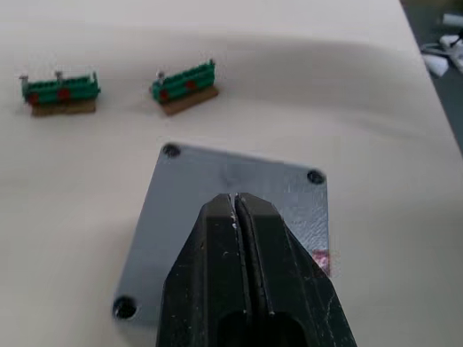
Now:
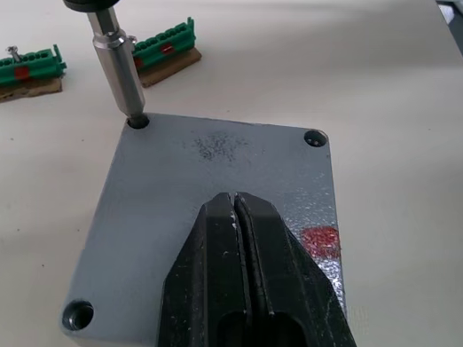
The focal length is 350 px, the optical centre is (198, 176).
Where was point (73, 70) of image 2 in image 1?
[105, 94]
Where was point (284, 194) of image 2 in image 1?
[288, 218]
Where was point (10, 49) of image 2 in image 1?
[56, 74]
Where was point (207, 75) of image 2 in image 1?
[224, 110]
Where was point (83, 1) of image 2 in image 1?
moved
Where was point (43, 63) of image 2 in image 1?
[82, 87]
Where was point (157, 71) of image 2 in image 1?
[180, 103]
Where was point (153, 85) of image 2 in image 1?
[175, 115]
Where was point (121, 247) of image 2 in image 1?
[158, 248]
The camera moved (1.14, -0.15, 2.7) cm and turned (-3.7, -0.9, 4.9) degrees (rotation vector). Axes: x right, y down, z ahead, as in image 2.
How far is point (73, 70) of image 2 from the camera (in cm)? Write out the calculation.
Same point in image 1: (105, 94)
Lens distortion: small
Without the rotation = (105, 94) rotated by (3.7, 0.9, -4.9) degrees = (102, 78)
Disparity in x = 102 − 73 = 29 px
Pixels from centre = 102 − 198 = -96 px
Depth = (focal length × move right − pixels from centre × move ahead) / disparity = (350 × 1.14 − (-96) × 2.7) / 29 = (399 − (-259.2)) / 29 = 658.2 / 29 = 22.7 cm
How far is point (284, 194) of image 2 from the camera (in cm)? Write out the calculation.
Same point in image 1: (288, 218)
Lens distortion: small
Without the rotation = (288, 218) rotated by (3.7, 0.9, -4.9) degrees = (296, 187)
Disparity in x = 296 − 284 = 12 px
Pixels from centre = 296 − 198 = 98 px
Depth = (focal length × move right − pixels from centre × move ahead) / disparity = (350 × 1.14 − 98 × 2.7) / 12 = (399 − 264.6) / 12 = 134.4 / 12 = 11.2 cm
